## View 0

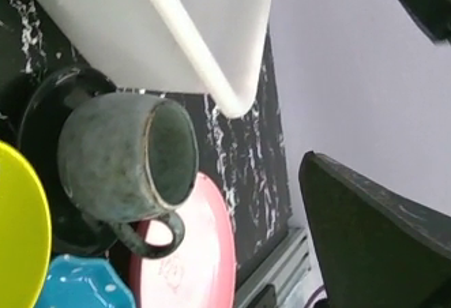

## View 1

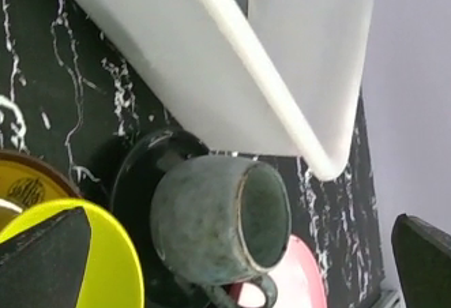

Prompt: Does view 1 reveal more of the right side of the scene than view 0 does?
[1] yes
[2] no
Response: [2]

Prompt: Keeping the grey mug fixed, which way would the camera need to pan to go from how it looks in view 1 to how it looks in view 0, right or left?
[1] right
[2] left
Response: [1]

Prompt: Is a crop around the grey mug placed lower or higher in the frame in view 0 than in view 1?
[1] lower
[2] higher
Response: [2]

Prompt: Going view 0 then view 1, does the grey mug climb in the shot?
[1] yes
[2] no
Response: [2]

